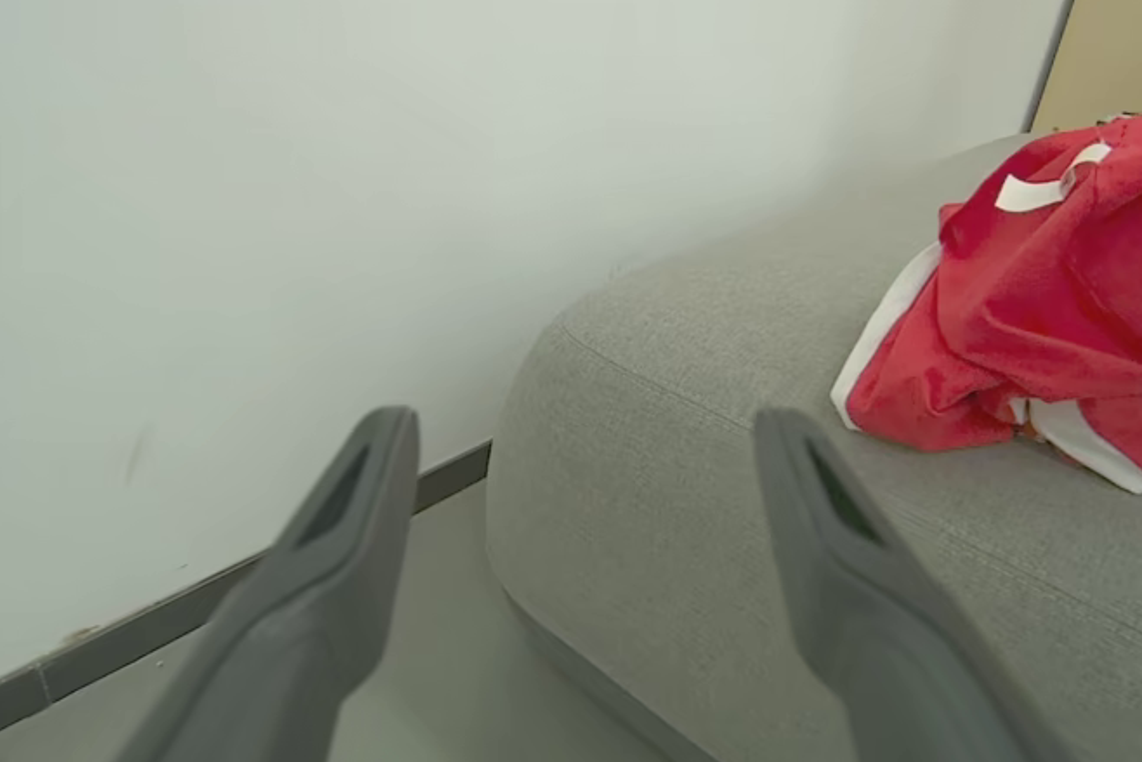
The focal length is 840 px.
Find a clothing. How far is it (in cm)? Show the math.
Location: (1069, 328)
Endpoints: (1067, 453), (1132, 117)
Size in the image = sqrt((1132 - 1067)^2 + (453 - 117)^2) = 342 px
True size: about 17.1 cm
Distance from the camera = focal length * true size / size in the image = 840 * 17.1 / 342 = 42.0 cm
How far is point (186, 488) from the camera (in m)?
0.704
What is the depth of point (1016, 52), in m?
1.818
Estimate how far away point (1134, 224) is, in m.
0.390
